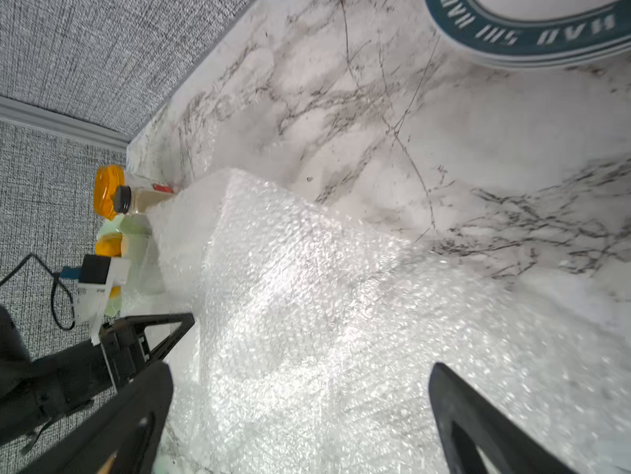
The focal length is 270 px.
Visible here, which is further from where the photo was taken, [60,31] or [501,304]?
[60,31]

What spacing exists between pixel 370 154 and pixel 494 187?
10.4cm

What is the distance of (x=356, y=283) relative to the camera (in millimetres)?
253

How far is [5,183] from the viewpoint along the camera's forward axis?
1.912 ft

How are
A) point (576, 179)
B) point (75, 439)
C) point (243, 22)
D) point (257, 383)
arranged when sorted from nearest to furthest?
point (75, 439) → point (576, 179) → point (257, 383) → point (243, 22)

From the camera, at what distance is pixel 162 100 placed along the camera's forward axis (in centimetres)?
61.8

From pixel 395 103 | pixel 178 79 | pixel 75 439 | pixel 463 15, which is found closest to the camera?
pixel 75 439

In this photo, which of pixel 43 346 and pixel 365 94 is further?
pixel 43 346

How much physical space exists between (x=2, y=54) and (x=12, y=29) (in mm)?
82

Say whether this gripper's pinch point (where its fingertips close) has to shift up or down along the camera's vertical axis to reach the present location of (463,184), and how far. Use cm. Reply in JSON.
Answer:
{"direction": "up", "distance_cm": 8.6}

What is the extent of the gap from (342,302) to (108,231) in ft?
1.996

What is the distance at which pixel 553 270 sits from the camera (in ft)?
0.567

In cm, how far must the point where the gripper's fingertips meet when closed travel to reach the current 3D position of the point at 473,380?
15.8

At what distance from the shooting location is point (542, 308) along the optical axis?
175 mm

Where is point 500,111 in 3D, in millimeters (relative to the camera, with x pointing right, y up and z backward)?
(131, 83, -195)

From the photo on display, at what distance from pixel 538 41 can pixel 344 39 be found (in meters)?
0.181

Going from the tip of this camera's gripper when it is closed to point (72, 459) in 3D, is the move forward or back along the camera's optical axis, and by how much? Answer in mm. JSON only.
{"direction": "back", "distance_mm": 40}

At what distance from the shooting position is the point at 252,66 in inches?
15.18

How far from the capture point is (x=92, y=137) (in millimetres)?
709

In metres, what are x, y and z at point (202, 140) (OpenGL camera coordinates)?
(-0.205, 0.163, -0.464)

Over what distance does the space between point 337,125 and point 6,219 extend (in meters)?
0.810

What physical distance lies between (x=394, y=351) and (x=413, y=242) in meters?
0.087

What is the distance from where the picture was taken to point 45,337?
0.608 meters

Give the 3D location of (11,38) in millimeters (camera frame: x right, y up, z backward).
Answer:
(-563, 342, -447)

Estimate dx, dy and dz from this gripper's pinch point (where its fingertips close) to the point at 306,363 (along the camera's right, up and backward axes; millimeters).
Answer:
(-6, -73, -180)

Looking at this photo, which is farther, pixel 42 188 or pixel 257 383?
pixel 42 188

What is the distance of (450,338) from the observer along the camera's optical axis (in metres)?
0.205
